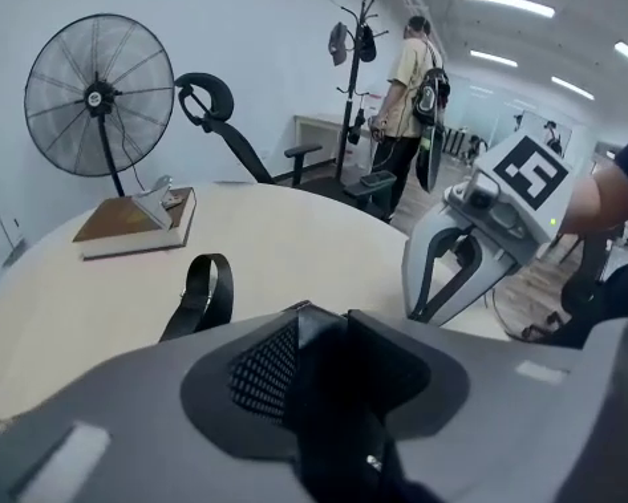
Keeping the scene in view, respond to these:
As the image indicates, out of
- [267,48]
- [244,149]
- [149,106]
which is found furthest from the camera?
[267,48]

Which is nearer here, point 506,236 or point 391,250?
point 506,236

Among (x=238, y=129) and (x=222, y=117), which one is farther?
(x=238, y=129)

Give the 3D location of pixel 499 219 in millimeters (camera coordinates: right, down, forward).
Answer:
(158, -21, 131)

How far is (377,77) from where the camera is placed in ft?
7.284

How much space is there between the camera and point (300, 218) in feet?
1.375

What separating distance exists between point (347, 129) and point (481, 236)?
147.8cm

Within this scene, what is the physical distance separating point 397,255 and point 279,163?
1.903 meters

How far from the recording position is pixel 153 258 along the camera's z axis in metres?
0.297

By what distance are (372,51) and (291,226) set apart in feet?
4.968

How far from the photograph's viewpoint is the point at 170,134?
1.040 m

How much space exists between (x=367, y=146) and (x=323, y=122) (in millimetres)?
1045

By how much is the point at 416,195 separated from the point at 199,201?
2416 millimetres

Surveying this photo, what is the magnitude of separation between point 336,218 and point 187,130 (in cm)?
138.9

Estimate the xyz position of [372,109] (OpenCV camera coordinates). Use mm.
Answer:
(912, -2181, 2532)

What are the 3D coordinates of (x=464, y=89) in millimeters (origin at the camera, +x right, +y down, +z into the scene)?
(2896, -2969, 2447)

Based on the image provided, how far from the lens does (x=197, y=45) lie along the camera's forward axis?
2.569 feet

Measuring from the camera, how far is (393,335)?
0.073m

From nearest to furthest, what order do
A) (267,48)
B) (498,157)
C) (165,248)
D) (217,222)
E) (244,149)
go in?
(498,157) < (165,248) < (217,222) < (244,149) < (267,48)

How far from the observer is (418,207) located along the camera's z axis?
6.604 feet

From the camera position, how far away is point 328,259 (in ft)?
1.112

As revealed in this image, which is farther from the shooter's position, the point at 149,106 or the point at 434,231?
the point at 149,106

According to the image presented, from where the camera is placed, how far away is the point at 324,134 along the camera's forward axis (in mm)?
2134
